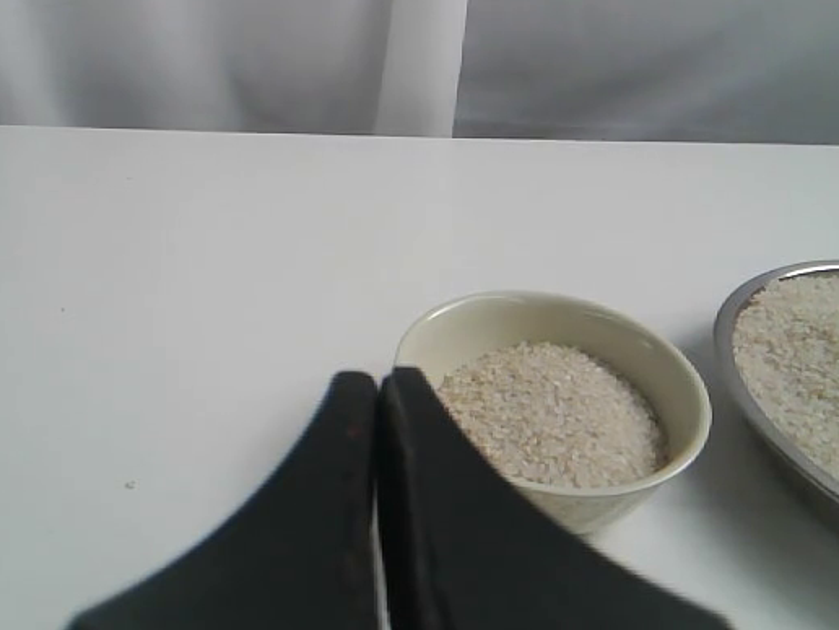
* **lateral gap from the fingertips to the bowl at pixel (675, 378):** 12.9 cm right
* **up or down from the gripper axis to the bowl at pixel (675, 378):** down
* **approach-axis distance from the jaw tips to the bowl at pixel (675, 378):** 20.2 cm
